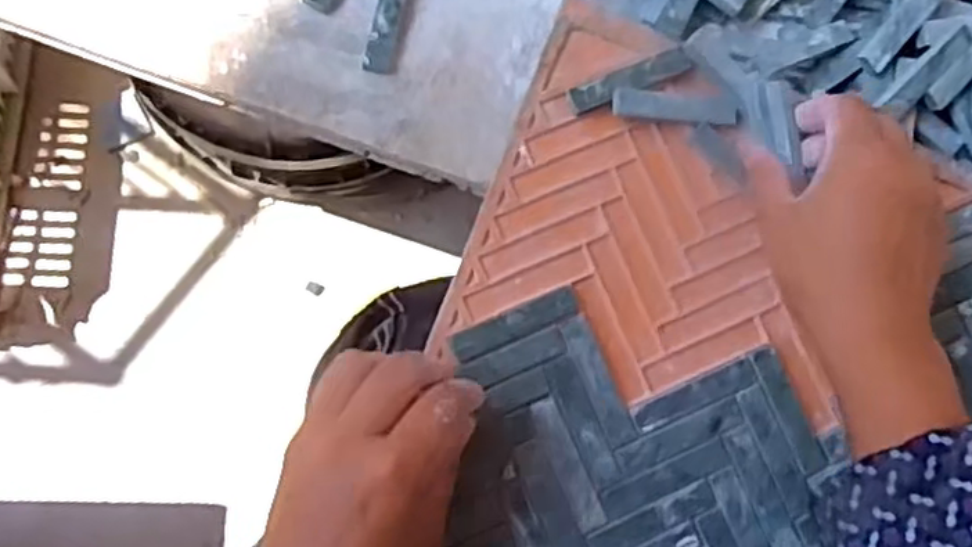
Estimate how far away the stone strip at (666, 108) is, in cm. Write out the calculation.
Opposite edges: (611, 106), (737, 110)
True size ≈ 6.2 cm
Apparent size = sqrt((737 - 611)^2 + (110 - 106)^2) = 126 px
Focal length ≈ 890 px
Distance = focal length * true size / apparent size = 890 * 6.2 / 126 = 43.8 cm
